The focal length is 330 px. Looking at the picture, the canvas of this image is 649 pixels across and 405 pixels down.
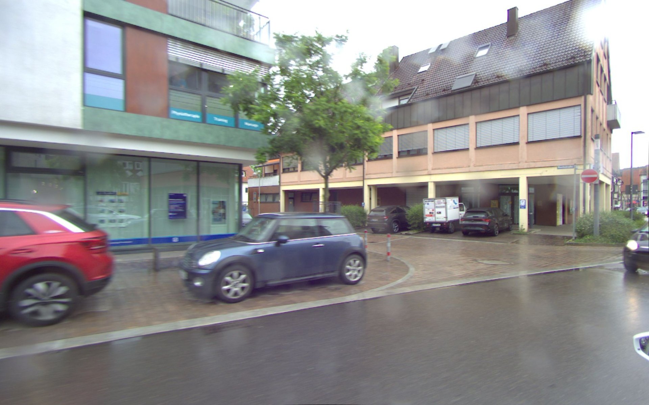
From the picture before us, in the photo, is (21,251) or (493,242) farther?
(493,242)

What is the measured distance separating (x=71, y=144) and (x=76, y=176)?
4.20 ft

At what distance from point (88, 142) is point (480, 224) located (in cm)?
1680

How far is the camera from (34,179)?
931cm

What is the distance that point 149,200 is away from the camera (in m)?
11.1

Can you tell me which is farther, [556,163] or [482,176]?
[482,176]

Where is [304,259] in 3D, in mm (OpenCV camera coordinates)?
(-413, 970, 6142)

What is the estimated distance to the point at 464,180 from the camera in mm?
23848

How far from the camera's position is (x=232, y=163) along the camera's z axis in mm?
13172

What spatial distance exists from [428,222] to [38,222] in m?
18.2

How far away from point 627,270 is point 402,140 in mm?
16706

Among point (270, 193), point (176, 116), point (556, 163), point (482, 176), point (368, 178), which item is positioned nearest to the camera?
point (176, 116)

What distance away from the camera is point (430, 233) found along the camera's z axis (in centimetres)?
1908

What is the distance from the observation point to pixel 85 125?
857 cm

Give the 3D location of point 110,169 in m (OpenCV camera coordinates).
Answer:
(-6.80, -1.07, 10.44)

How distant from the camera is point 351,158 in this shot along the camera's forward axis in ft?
30.7

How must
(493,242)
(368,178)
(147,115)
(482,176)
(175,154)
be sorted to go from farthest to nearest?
(368,178)
(482,176)
(493,242)
(175,154)
(147,115)

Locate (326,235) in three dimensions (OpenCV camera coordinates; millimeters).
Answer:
(-7, 569, 6420)

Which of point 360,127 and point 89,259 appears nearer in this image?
point 89,259

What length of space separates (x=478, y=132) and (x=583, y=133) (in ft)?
17.0

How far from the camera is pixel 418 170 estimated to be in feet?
74.8

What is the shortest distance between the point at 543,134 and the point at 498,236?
604cm

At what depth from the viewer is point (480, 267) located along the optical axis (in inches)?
341
